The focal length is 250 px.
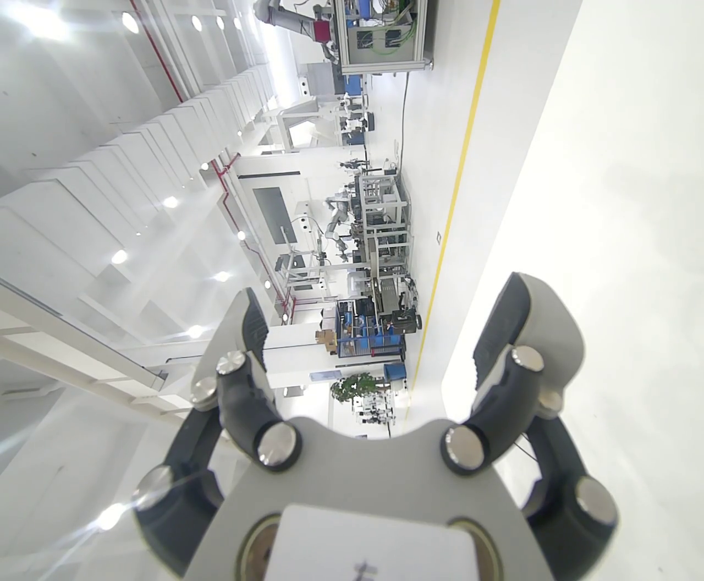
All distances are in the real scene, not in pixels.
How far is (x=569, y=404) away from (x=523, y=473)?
196 mm

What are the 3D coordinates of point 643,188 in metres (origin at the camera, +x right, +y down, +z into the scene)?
(0.207, -0.063, 0.187)

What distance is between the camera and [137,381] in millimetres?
3688

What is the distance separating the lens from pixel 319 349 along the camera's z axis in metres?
5.712

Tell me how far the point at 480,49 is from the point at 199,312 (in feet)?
18.088

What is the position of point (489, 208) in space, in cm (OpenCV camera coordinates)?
(82.1, -44.6, 172.0)

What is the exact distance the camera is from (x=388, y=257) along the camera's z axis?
15.045 feet

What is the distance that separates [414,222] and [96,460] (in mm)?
5851

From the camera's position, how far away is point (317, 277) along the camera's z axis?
483.5cm

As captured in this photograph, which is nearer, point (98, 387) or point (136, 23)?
point (136, 23)

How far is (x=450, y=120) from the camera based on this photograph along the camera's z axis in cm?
222.0

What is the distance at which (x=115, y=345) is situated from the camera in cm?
339.9

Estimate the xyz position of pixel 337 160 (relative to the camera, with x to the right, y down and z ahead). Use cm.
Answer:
(-81.5, -256.2, 562.8)

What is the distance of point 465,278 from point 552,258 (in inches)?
80.74

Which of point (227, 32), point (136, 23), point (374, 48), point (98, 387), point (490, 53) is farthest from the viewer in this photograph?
point (227, 32)

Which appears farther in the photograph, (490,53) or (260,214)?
(260,214)

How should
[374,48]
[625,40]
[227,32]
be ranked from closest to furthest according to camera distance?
[625,40], [374,48], [227,32]

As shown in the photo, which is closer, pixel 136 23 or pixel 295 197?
pixel 136 23

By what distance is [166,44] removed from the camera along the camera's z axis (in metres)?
3.392

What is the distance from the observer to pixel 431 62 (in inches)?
98.12

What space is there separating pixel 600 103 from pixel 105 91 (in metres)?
4.679

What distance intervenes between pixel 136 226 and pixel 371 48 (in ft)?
10.265

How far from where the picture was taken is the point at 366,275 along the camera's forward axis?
16.060 feet
